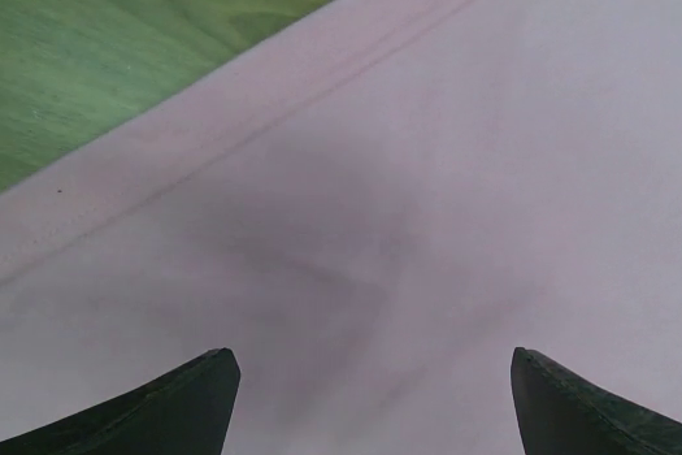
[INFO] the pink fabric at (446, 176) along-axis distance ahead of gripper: 7.8 centimeters
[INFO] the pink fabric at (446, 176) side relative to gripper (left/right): right
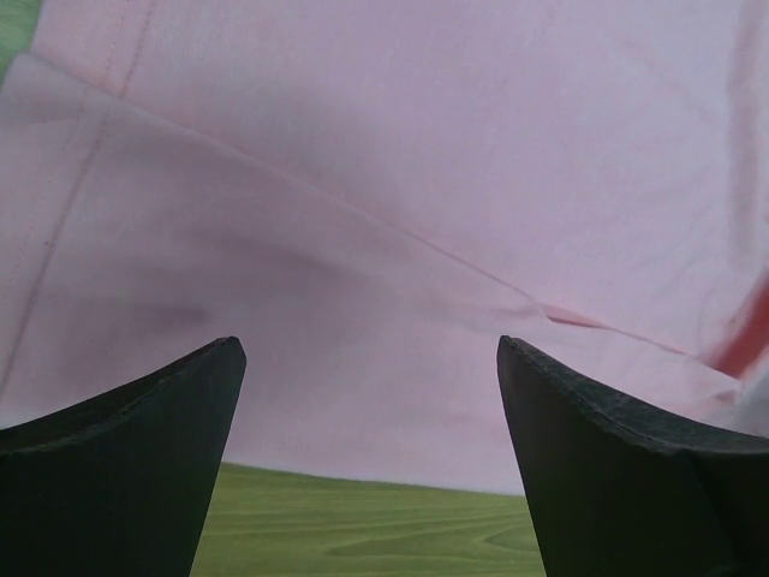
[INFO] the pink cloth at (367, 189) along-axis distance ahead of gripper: 5.9 centimeters
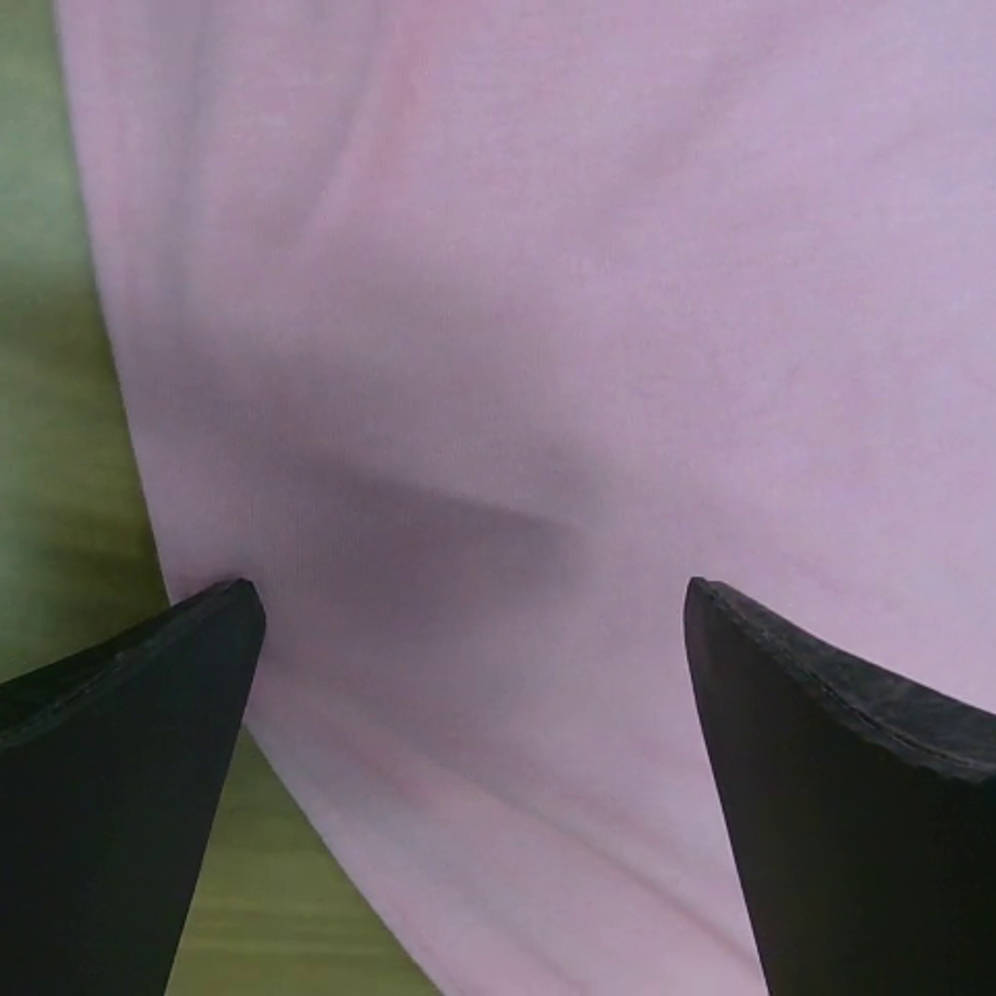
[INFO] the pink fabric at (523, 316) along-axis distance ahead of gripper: 4.5 centimeters
